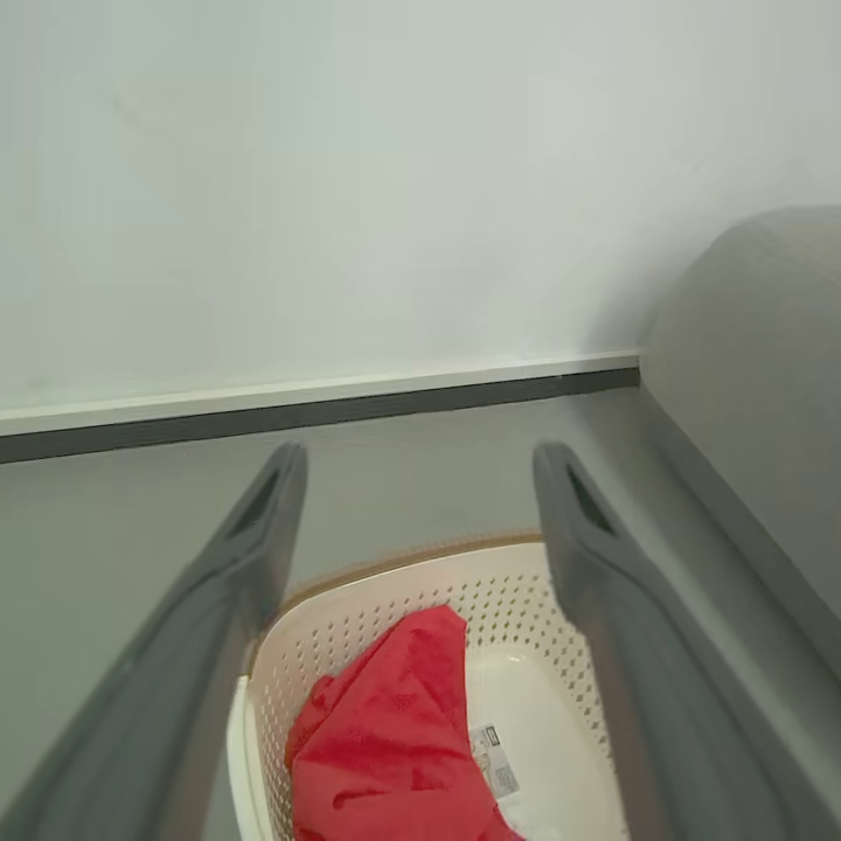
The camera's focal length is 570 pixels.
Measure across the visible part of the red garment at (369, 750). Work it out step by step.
Actual size ≈ 13.5 cm
Opposite edges: (289, 770), (467, 726)
Apparent size = √((467 - 289)² + (770 - 726)²) = 183 px
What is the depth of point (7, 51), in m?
0.377
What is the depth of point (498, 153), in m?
0.554
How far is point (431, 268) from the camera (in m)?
0.619
